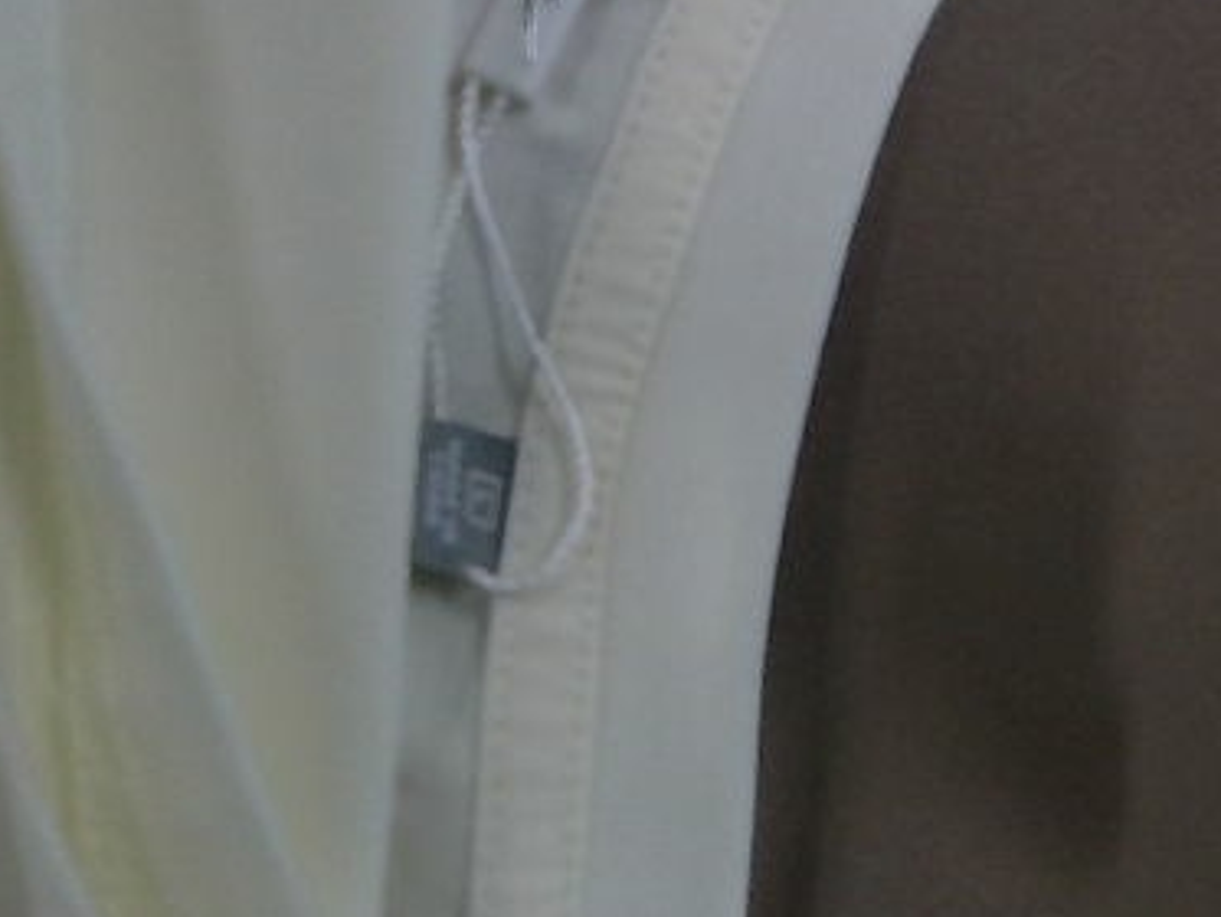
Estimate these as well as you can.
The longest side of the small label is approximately 0.6 inches.
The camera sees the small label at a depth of 6.0 inches.
